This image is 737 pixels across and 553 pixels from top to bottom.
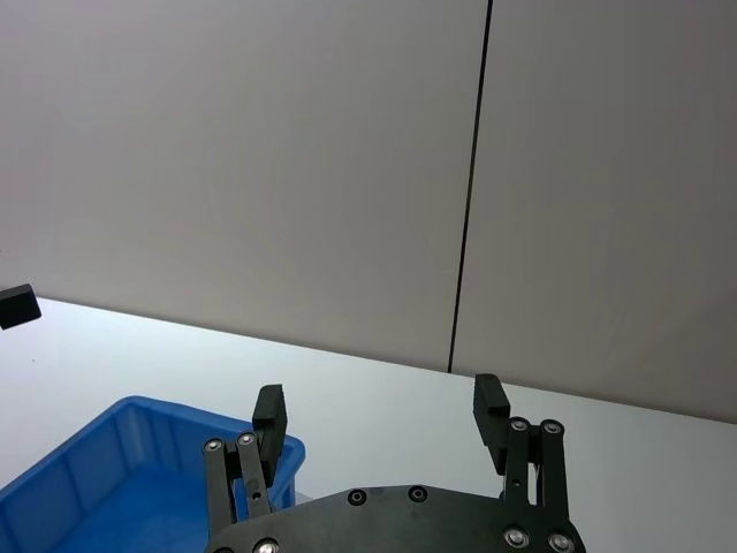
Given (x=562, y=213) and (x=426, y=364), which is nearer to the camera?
(x=562, y=213)

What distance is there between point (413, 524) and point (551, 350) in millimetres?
472

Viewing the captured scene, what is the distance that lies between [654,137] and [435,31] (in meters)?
0.23

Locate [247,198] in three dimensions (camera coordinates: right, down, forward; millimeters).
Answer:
(-151, -100, 576)

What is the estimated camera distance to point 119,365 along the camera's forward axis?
1.858 ft

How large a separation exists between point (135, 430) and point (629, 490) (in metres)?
0.44

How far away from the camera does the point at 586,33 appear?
0.40 meters

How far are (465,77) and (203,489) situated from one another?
0.46 meters

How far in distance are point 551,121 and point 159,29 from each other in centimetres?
45.3

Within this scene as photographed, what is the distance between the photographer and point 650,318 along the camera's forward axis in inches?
18.63

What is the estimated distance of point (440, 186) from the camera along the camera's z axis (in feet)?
1.62

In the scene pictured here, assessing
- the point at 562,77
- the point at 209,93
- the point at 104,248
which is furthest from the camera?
the point at 104,248

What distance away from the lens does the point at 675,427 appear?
476mm

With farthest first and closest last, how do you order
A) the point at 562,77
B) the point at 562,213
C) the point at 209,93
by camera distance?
the point at 209,93, the point at 562,213, the point at 562,77

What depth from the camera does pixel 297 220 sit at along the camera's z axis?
22.22 inches

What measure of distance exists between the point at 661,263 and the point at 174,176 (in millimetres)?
582

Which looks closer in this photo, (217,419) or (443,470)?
(217,419)

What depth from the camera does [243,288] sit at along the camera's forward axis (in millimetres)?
628

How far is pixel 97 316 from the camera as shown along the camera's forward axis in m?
0.68

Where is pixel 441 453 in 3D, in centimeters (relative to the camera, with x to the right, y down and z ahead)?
(7.4, 17.3, 44.2)

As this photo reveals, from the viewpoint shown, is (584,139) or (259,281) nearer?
(584,139)

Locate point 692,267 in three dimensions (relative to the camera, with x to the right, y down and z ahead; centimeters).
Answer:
(32.2, -0.9, 44.3)

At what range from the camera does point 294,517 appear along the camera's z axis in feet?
0.33
